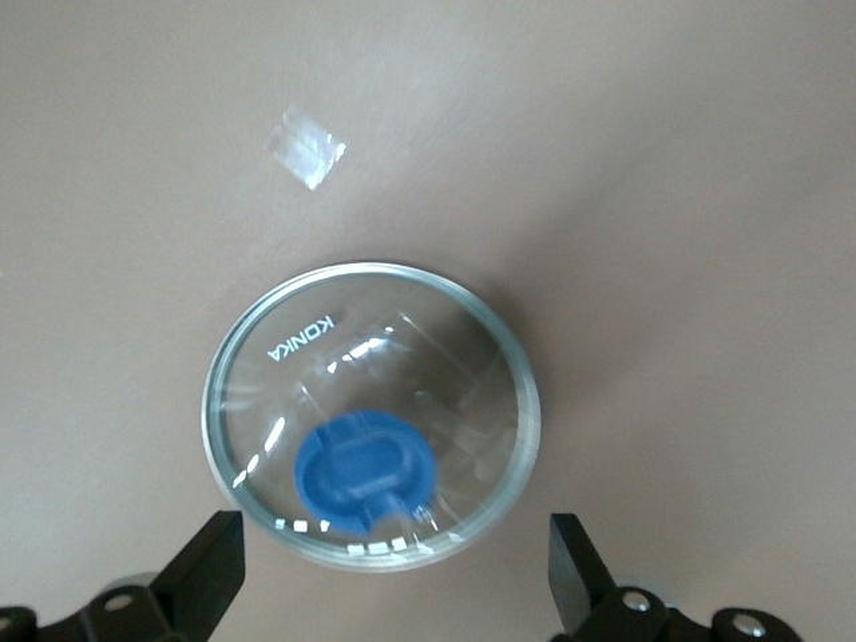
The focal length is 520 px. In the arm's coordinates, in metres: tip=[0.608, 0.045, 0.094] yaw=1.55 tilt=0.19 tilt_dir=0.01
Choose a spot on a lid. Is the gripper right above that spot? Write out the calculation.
Lid: at (372, 415)
Spot straight below the gripper: (406, 439)
Error right in the picture ≈ -0.014 m
Error up in the picture ≈ 0.011 m
Picture right, in the arm's axes = (cos(yaw), sin(yaw)) = (cos(1.55), sin(1.55)) = (0.021, 1.000)
Picture up, in the arm's axes = (-sin(yaw), cos(yaw)) = (-1.000, 0.021)
Move = error right · picture right + error up · picture up = -0.014 · (0.021, 1.000) + 0.011 · (-1.000, 0.021) = (-0.011, -0.014) m
New position = tip + move = (0.608, 0.045) + (-0.011, -0.014) = (0.597, 0.031) m
Length of the move = √((-0.011)² + (-0.014)²) = 0.018 m
Lined up (within 0.02 m)? 0.018 < 0.02, so yes
